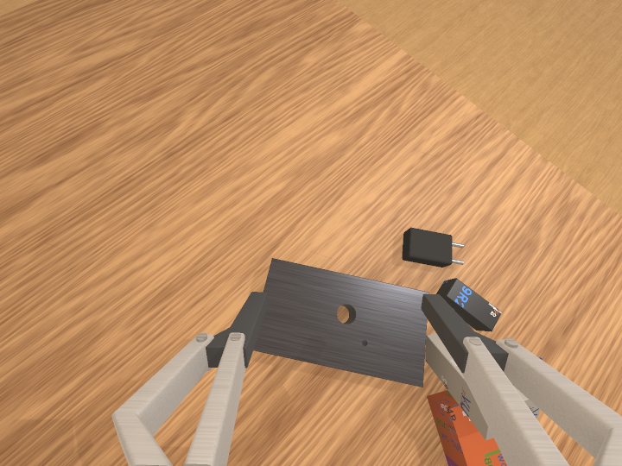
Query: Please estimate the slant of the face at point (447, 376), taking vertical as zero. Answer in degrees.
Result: 0
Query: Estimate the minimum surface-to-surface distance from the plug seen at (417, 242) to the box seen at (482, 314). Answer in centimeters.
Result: 1.4
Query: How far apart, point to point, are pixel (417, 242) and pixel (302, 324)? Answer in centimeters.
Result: 14.4
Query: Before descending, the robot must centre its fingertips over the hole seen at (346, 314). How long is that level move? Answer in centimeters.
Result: 2.0
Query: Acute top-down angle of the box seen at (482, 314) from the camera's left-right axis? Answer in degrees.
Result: 39
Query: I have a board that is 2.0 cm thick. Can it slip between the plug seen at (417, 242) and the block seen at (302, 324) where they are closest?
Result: yes
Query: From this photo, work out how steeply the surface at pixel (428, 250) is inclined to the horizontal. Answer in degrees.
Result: 0
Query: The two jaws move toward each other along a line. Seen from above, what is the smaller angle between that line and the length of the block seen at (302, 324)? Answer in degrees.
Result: 11
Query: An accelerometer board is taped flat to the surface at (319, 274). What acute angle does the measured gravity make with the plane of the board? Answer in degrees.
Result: 90
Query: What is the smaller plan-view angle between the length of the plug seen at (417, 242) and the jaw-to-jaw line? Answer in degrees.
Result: 9
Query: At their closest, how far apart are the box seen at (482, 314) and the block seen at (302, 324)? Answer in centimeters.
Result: 2.0
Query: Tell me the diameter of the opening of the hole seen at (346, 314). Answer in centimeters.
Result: 1.8
